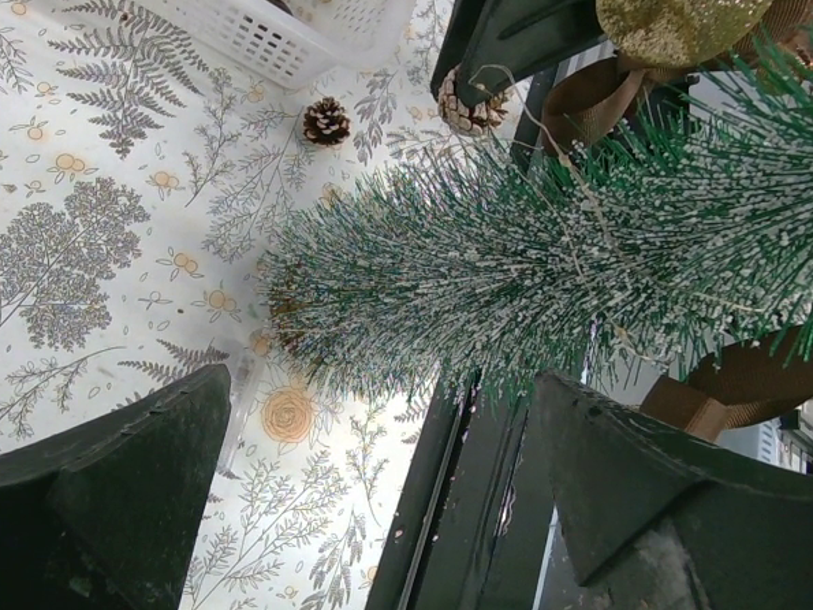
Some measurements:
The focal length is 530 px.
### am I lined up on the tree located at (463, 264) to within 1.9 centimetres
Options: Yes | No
No

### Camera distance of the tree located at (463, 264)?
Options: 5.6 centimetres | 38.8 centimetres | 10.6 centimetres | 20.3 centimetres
20.3 centimetres

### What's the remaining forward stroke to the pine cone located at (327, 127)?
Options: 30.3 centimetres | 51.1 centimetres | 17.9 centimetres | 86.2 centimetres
30.3 centimetres

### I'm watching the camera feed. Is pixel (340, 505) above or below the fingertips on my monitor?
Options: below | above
below

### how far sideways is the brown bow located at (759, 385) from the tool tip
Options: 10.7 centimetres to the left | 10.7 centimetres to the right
10.7 centimetres to the right

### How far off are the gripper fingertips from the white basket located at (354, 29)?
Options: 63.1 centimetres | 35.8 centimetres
35.8 centimetres

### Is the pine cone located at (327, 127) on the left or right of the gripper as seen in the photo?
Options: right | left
left

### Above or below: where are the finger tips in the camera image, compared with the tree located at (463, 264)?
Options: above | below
below

